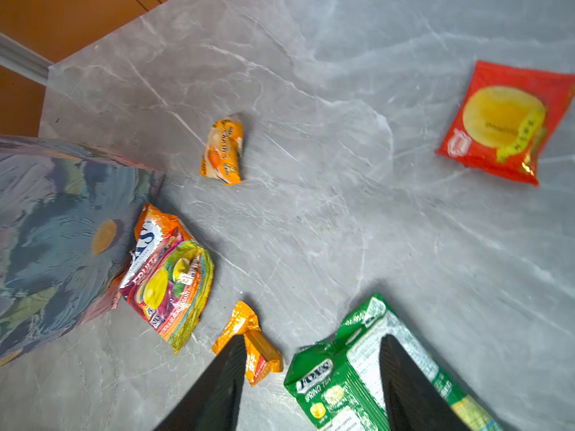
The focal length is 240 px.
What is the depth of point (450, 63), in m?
0.259
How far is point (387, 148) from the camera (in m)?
0.266
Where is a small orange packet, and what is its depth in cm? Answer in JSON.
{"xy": [217, 165], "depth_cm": 31.3}
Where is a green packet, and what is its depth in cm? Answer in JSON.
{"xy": [332, 380], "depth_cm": 21.9}
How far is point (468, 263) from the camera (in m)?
0.222
